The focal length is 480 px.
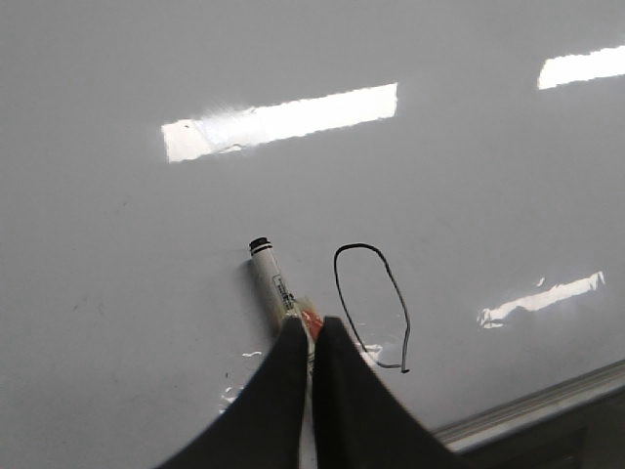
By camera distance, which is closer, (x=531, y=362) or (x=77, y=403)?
(x=77, y=403)

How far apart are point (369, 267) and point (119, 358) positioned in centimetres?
17.4

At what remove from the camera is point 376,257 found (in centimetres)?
35.2

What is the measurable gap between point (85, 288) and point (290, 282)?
129 mm

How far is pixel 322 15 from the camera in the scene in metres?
0.420

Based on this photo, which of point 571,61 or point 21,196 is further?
point 571,61

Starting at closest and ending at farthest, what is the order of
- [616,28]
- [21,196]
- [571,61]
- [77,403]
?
[77,403], [21,196], [571,61], [616,28]

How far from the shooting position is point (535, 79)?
1.494 ft

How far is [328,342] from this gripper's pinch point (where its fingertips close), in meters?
0.020

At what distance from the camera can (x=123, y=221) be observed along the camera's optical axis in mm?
319

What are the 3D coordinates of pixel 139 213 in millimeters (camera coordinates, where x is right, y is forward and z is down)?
(-116, 323, -1)

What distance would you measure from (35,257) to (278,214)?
0.510 feet

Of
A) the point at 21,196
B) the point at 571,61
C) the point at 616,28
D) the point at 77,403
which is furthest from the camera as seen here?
the point at 616,28

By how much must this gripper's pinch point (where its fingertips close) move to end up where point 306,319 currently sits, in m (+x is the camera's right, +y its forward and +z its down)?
(-0.004, 0.207, 0.037)

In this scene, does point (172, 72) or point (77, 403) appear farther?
point (172, 72)

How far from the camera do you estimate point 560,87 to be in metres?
0.460

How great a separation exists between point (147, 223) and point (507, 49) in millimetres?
364

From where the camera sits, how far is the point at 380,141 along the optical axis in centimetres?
38.9

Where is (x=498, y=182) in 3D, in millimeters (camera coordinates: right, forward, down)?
(154, 402, -27)

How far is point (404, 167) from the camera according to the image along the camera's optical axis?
0.386 m

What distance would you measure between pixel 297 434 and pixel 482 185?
14.22 inches

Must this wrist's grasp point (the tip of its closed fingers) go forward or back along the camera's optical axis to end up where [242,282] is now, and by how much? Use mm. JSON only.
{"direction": "forward", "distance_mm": 207}

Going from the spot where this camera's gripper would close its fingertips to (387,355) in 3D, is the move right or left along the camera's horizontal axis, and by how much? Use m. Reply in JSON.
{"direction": "right", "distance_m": 0.051}

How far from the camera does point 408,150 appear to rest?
39.2 centimetres

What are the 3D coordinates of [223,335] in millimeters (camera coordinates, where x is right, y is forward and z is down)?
(-57, 308, 77)

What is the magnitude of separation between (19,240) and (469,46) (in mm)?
398

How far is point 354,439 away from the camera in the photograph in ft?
0.221
